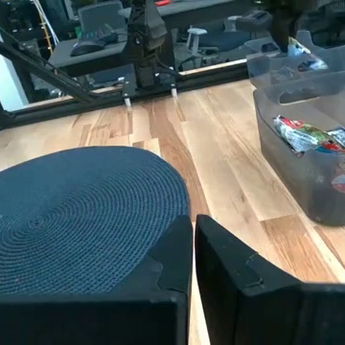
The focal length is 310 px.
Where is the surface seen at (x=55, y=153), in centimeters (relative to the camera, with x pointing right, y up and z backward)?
(-20.2, 3.2, -53.2)

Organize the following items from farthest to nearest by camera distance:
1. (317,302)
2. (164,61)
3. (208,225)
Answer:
1. (164,61)
2. (208,225)
3. (317,302)

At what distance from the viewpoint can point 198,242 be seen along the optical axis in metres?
0.088

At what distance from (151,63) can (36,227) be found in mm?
462

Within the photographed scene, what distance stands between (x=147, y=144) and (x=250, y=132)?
0.166m

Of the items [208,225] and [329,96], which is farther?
[329,96]

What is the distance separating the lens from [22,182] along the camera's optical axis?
461mm

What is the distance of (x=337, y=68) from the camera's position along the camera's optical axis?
54.5cm

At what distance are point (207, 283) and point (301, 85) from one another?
1.296 feet

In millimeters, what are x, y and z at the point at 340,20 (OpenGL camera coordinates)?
(1671, 1513, -3120)

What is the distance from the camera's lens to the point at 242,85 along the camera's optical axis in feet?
2.281

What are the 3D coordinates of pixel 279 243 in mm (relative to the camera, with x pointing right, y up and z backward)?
(96, -64, -283)

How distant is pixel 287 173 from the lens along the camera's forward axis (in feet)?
1.109

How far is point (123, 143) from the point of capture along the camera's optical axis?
534mm

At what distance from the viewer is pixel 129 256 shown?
0.951 feet

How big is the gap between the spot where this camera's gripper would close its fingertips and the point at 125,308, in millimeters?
76

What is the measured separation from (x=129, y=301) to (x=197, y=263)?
0.058m

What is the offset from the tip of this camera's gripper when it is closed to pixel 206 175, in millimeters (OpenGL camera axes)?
(36, 14, -293)

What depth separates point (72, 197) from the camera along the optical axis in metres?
0.400

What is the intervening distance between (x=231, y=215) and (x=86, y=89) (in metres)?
0.528

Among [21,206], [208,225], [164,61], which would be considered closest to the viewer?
[208,225]

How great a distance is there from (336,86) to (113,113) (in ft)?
1.431

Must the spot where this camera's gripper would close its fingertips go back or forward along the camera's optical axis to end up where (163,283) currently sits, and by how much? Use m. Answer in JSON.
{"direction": "back", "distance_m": 0.050}

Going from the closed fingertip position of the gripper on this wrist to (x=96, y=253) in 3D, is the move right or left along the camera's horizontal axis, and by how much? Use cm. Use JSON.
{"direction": "left", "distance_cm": 8.2}

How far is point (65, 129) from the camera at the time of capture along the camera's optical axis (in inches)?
25.40

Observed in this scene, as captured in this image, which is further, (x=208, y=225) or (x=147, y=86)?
(x=147, y=86)
